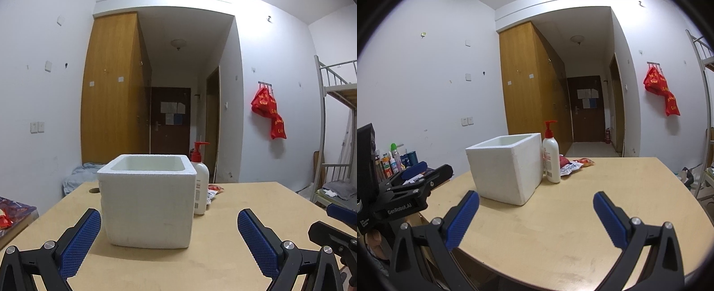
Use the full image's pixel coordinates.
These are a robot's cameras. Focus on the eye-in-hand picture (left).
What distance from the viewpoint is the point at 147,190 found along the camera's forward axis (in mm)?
260

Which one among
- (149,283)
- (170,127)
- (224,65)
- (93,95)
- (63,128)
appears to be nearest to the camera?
(149,283)

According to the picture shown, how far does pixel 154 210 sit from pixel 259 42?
2.285m

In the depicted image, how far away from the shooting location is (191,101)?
427.1 centimetres

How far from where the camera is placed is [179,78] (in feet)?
13.722

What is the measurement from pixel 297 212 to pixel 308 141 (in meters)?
2.075

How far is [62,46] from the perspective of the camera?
3.469 feet

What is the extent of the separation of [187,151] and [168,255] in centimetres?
414.9

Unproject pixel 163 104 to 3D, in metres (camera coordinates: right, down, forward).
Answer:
(-0.379, -1.076, 4.237)

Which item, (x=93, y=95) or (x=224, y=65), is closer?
(x=93, y=95)

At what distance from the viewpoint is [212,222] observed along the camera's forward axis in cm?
38.5

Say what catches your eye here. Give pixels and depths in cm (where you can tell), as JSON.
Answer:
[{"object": "bottle", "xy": [201, 184], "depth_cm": 41.5}, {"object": "wooden table", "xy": [221, 264], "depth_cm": 23.4}, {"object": "bunk bed", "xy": [353, 138]}, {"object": "packets", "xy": [214, 191], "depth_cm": 54.7}, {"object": "white foam box", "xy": [147, 201], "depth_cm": 26.2}]

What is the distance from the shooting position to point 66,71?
4.025 ft

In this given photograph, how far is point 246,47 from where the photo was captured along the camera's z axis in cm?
162.6

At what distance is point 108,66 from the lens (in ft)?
5.333

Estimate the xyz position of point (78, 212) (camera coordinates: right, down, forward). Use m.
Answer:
(-0.290, 0.188, 0.379)

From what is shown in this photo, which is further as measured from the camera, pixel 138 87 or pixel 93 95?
pixel 138 87

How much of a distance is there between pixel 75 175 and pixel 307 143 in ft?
9.664
